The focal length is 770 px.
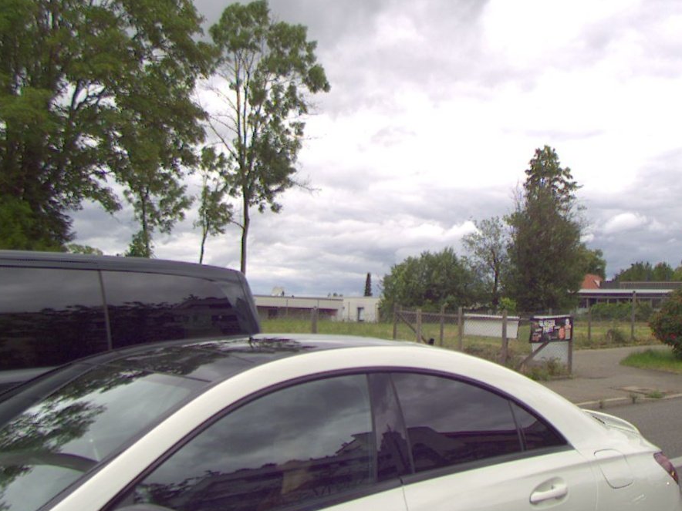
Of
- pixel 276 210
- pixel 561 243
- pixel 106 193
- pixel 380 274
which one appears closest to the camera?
pixel 106 193

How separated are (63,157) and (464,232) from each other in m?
41.8

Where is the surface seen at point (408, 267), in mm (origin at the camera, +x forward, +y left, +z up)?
(57831, -5126, -957)

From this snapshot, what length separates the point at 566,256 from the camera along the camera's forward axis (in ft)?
200

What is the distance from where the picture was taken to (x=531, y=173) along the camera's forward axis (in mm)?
67141

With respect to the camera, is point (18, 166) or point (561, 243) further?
point (561, 243)

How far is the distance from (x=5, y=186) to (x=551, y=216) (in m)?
48.9

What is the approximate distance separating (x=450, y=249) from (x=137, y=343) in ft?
184

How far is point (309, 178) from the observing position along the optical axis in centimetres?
3573

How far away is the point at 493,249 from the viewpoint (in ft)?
203

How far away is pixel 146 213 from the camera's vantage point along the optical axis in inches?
1653

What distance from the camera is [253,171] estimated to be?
115ft

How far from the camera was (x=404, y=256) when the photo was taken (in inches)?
2286

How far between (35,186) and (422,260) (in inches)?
1371

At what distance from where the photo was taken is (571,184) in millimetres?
68095

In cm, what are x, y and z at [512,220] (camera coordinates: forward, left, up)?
(6800, -1520, 295)

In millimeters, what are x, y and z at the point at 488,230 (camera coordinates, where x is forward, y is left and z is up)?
(61119, -11800, 1915)

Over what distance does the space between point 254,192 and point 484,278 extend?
31.6m

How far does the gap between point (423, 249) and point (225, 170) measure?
65.5 ft

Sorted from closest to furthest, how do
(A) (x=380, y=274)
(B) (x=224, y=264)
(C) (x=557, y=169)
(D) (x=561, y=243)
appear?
(B) (x=224, y=264)
(A) (x=380, y=274)
(D) (x=561, y=243)
(C) (x=557, y=169)

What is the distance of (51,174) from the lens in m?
27.2

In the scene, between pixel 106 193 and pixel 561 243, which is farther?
pixel 561 243

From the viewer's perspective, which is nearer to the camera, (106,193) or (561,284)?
(106,193)
